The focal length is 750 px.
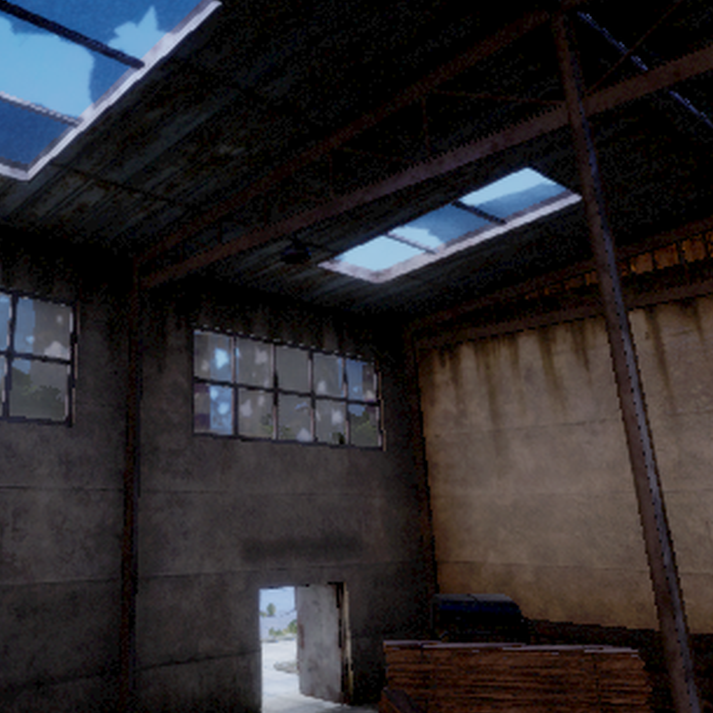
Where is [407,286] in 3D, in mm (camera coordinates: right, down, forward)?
(958, -1593, 16472)

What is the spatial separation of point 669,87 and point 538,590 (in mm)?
11529

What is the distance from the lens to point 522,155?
11.6 metres

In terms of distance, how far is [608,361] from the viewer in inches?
635

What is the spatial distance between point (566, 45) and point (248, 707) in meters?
11.5

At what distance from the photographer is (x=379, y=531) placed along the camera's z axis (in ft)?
55.9

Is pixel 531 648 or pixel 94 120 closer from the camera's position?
pixel 94 120

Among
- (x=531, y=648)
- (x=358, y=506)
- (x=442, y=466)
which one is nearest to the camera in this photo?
(x=531, y=648)

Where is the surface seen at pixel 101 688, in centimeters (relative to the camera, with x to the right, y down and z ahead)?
(-390, 493, 1139)

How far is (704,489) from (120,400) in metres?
10.2

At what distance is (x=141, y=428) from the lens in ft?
41.3

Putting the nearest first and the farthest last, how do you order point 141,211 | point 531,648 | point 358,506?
1. point 531,648
2. point 141,211
3. point 358,506

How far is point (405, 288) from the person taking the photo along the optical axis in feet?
54.4

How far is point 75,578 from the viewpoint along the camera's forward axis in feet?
37.0

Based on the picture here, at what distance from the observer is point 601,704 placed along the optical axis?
9.18m

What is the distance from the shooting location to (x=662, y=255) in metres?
15.7

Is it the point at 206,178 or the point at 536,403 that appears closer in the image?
the point at 206,178

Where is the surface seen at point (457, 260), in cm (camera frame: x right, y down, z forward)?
(185, -200, 1542)

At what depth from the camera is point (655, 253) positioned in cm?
1576

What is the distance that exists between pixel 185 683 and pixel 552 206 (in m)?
10.1

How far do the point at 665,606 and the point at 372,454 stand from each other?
34.6ft

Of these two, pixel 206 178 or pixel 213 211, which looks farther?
pixel 213 211

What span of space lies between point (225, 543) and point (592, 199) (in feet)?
29.5
